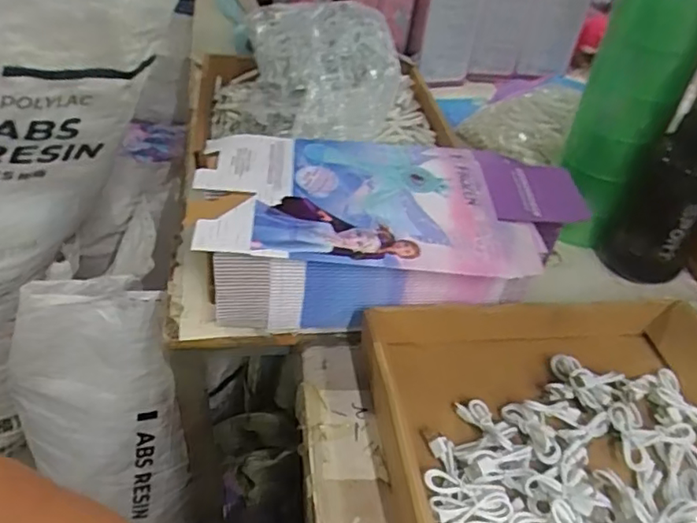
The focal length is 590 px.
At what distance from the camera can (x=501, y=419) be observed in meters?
0.573

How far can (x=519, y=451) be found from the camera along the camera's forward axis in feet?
1.735

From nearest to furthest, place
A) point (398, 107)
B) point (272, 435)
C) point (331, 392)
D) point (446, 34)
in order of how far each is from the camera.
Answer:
point (331, 392)
point (272, 435)
point (398, 107)
point (446, 34)

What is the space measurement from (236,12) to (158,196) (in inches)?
23.53

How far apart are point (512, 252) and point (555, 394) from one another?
0.150 m

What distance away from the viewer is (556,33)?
4.012 ft

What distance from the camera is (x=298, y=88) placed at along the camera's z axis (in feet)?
2.728

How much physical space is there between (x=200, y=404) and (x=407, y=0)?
0.833 meters

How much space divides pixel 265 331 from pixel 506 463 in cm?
27.1

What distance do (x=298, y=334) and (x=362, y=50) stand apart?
1.548 ft

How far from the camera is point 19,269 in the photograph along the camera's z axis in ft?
3.171

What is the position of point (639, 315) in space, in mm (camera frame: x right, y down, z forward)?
(326, 61, 667)

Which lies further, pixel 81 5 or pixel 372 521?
pixel 81 5

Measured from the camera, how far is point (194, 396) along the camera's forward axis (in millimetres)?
690

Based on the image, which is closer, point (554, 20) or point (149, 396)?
point (149, 396)

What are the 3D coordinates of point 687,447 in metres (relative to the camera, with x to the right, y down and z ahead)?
(0.325, 0.179, 0.562)

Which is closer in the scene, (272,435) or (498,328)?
(498,328)

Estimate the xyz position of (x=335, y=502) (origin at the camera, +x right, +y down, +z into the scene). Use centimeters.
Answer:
(-1.1, 20.5, 49.5)

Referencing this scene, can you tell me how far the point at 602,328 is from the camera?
676 millimetres

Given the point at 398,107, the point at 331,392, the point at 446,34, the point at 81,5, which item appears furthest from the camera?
the point at 446,34

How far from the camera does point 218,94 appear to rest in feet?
3.519

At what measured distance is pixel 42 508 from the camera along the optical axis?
0.285 m

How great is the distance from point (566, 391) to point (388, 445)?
194 millimetres
